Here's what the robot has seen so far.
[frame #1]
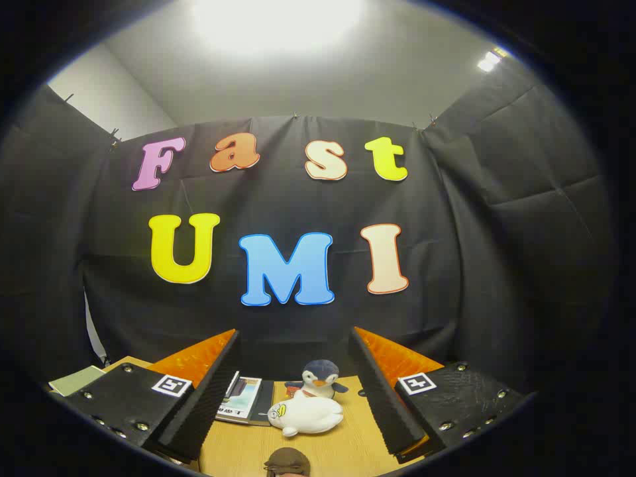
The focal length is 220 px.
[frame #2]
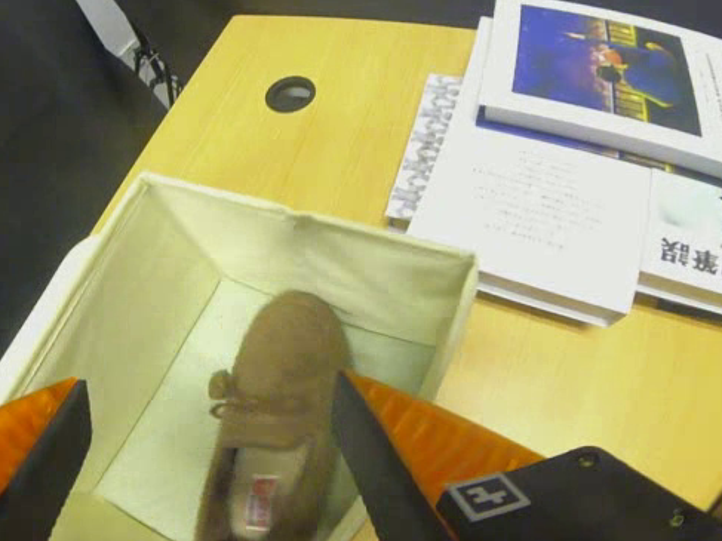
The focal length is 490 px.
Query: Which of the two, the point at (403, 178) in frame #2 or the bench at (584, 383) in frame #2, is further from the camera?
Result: The point at (403, 178) in frame #2 sits farther back.
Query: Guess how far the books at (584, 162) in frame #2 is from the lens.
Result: 324 millimetres.
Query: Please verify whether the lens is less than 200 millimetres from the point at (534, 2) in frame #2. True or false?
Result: false
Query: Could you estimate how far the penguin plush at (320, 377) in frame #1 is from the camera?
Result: Looks like 435 millimetres.
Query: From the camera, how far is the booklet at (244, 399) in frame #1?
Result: Maybe 418 millimetres.
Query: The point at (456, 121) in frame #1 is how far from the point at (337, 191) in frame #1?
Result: The distance is about 783 millimetres.
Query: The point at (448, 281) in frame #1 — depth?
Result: Close to 762 millimetres.
